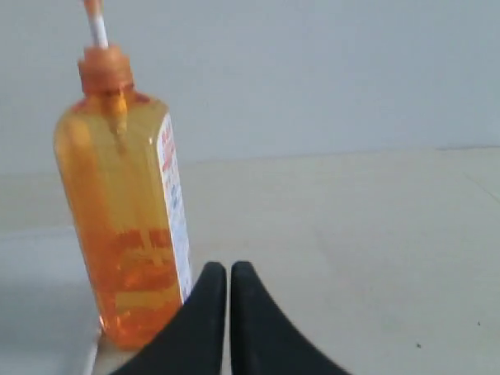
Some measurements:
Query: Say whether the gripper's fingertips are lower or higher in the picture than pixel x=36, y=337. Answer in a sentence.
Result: The gripper's fingertips are higher in the picture.
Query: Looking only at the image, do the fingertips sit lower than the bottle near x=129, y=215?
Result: Yes.
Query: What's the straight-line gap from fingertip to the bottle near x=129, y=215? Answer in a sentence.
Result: The distance from the fingertips to the bottle near x=129, y=215 is 0.197 metres.
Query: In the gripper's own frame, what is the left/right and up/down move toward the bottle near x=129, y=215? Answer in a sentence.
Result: The alignment correction needed for the bottle near x=129, y=215 in the tool frame is 0.075 metres to the left and 0.056 metres down.
